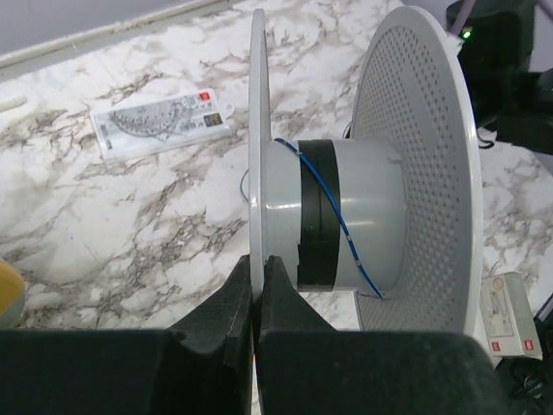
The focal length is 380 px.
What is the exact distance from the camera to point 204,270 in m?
0.476

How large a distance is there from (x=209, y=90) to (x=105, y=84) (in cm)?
14.4

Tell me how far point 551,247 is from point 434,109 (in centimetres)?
68.0

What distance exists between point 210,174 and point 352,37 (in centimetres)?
39.6

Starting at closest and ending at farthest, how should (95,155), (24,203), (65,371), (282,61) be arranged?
(65,371) → (24,203) → (95,155) → (282,61)

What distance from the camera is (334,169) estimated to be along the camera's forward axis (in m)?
0.169

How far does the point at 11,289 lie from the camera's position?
12.24 inches

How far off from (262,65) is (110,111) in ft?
1.487

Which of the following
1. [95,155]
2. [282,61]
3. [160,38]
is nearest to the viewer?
[95,155]

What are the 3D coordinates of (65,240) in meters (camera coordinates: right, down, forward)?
(-0.249, 0.039, 0.445)

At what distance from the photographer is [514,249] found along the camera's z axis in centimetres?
62.6

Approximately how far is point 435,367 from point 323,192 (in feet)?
0.445

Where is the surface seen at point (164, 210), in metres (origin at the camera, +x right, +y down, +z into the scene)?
(-0.144, 0.004, 0.490)

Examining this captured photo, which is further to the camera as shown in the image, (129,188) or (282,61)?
(282,61)

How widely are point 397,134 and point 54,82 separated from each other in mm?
513

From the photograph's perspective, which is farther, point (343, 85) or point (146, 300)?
point (343, 85)

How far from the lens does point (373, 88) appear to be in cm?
19.1

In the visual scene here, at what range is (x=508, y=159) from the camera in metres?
0.701

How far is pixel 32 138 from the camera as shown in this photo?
1.566ft

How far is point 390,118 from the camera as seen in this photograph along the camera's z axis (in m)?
0.172

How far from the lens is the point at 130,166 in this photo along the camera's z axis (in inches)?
19.63

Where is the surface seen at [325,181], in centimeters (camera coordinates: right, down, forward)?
(2.1, -1.1, 16.6)

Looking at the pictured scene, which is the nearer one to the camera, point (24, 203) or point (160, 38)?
point (24, 203)
